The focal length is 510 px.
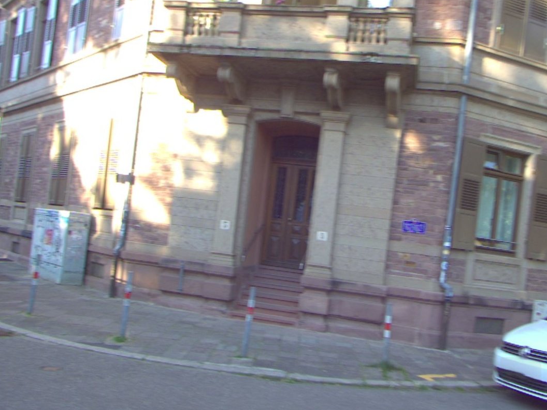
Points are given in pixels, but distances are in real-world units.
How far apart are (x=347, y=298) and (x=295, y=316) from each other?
1113mm

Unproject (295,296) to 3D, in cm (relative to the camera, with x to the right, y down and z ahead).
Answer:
(46, 184, 1049)

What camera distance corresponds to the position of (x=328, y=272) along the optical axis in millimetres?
9521

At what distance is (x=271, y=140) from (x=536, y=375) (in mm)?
7507

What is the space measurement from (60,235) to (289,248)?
204 inches

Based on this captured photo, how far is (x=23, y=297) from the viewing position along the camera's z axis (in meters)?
10.1

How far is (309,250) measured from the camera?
9.86 meters

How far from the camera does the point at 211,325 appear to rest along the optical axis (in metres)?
9.17

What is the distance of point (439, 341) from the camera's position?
9.07m

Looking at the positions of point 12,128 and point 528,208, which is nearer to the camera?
point 528,208

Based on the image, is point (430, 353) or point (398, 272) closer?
point (430, 353)

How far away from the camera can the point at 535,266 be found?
9.83 m

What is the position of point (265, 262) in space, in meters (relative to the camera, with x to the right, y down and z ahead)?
(-0.16, 1.27, 11.55)

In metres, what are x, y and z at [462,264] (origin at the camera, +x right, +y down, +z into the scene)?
(3.59, 1.08, 9.35)

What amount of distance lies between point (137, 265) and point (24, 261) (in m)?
6.09

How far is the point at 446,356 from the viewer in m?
8.50

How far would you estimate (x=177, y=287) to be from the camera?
10.4m

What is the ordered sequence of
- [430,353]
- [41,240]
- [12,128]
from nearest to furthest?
[430,353]
[41,240]
[12,128]

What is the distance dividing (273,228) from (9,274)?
6864 mm

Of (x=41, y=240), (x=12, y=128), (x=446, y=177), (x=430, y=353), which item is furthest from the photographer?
(x=12, y=128)

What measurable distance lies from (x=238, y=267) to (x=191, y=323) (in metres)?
1.60

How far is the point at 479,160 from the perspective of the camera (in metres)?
9.42

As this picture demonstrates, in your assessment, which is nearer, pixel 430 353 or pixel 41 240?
pixel 430 353
